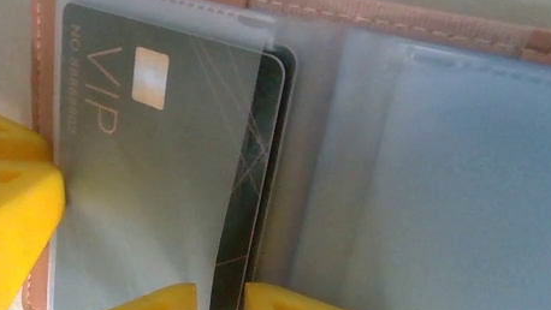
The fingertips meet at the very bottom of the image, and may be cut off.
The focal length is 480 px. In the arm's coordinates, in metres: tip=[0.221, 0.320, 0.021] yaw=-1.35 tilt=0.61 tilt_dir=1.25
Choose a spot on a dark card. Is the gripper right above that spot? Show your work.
Dark card: at (256, 183)
Spot straight below the gripper: (224, 305)
Offset right in the image ≈ 0.007 m
Offset up in the image ≈ 0.026 m
Image right, in the arm's axes = (cos(yaw), sin(yaw)) = (cos(-1.35), sin(-1.35)) = (0.219, -0.976)
Image up, in the arm's axes = (-sin(yaw), cos(yaw)) = (0.976, 0.219)
Move = offset right · image right + offset up · image up = 0.007 · (0.219, -0.976) + 0.026 · (0.976, 0.219) = (0.027, -0.001) m
New position = tip + move = (0.221, 0.320) + (0.027, -0.001) = (0.248, 0.319) m
Length of the move = √(0.027² + (-0.001)²) = 0.027 m
Lined up (within 0.02 m)? 0.027 ≥ 0.02, so no
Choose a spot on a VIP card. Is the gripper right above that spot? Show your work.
VIP card: at (147, 171)
Spot straight below the gripper: (224, 305)
Offset right in the image ≈ -0.018 m
Offset up in the image ≈ 0.026 m
Image right, in the arm's axes = (cos(yaw), sin(yaw)) = (cos(-1.35), sin(-1.35)) = (0.219, -0.976)
Image up, in the arm's axes = (-sin(yaw), cos(yaw)) = (0.976, 0.219)
Move = offset right · image right + offset up · image up = -0.018 · (0.219, -0.976) + 0.026 · (0.976, 0.219) = (0.021, 0.023) m
New position = tip + move = (0.221, 0.320) + (0.021, 0.023) = (0.242, 0.343) m
Length of the move = √(0.021² + 0.023²) = 0.031 m
Lined up (within 0.02 m)? 0.031 ≥ 0.02, so no
